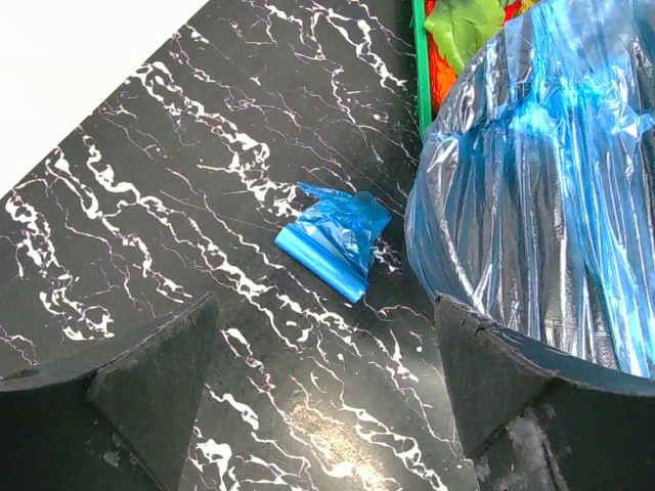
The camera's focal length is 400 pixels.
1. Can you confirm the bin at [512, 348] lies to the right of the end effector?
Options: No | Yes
Yes
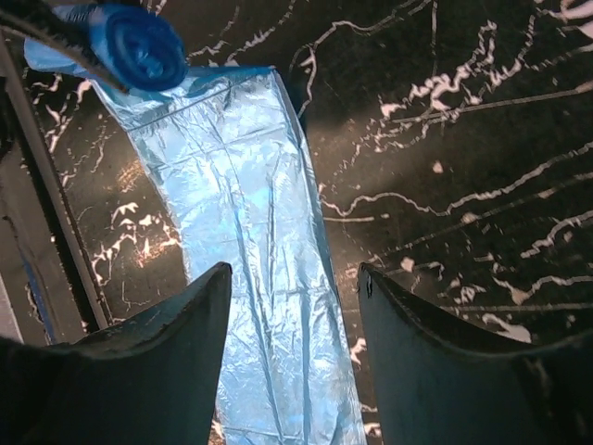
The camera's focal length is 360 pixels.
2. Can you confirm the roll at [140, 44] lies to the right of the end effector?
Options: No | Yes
No
